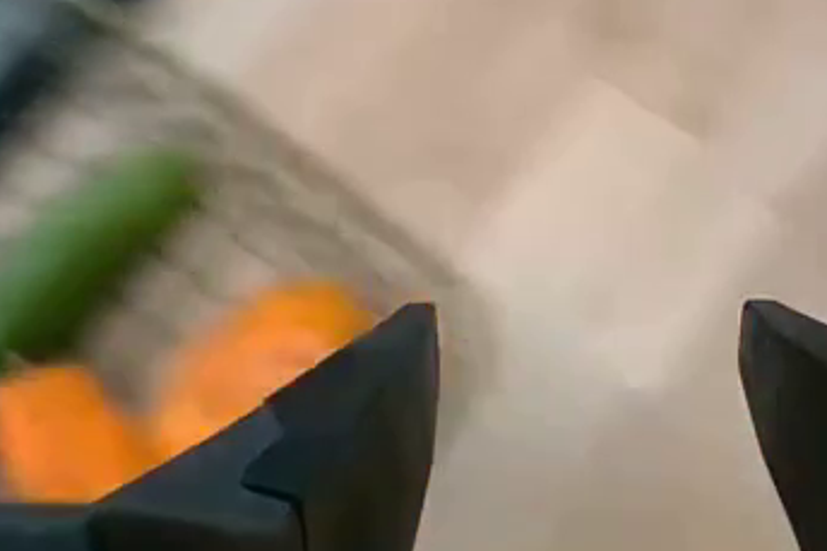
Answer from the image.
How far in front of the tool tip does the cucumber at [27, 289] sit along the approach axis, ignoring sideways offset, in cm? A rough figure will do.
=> approx. 17 cm
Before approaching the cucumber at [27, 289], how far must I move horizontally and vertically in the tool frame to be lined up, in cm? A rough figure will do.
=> left by 20 cm; down by 7 cm
